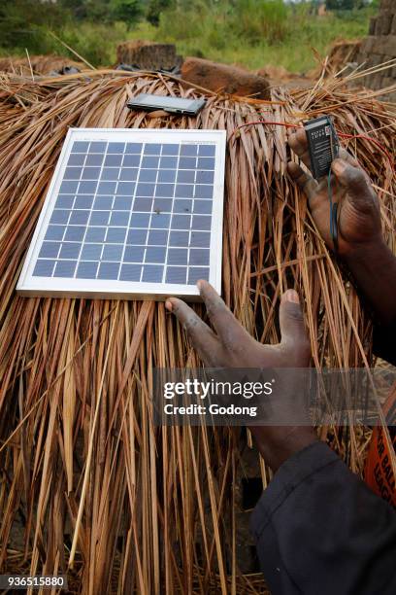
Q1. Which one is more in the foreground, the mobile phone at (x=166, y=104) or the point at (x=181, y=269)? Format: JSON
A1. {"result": "point at (x=181, y=269)"}

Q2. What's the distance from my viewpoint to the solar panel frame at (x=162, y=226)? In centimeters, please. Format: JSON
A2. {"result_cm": 115.8}

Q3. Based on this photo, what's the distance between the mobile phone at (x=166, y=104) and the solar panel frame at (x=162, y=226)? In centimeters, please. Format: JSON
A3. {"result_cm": 29.6}

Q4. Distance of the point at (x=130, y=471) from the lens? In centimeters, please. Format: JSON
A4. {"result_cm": 103.5}

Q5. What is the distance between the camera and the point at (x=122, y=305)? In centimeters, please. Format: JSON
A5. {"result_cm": 111.5}

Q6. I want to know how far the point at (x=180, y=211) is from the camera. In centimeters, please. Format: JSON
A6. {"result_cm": 117.1}

